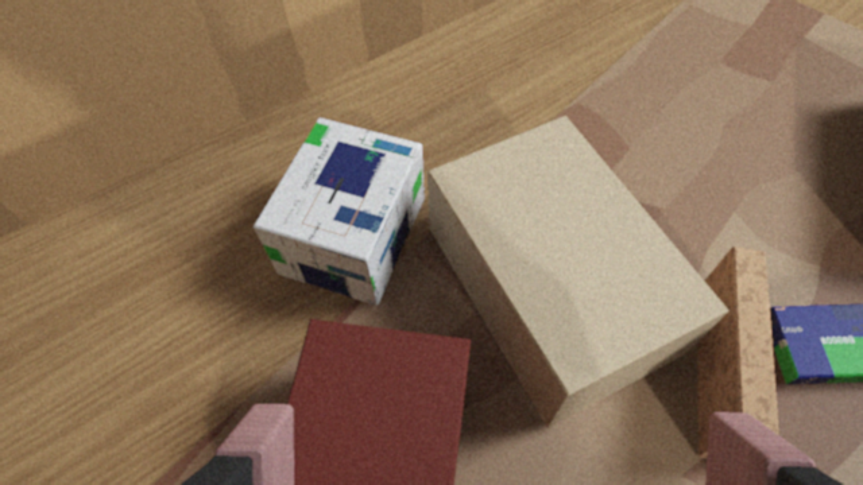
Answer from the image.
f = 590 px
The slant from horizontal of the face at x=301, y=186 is 0 deg.
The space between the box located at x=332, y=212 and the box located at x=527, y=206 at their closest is 0.8 cm.
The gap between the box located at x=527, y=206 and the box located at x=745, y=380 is 0.5 cm.
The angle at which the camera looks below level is 59 deg.
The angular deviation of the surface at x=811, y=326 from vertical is 90 deg.
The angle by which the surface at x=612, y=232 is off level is 0 deg.
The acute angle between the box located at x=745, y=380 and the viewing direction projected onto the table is 14 deg.
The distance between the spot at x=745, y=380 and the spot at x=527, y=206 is 9.9 cm.
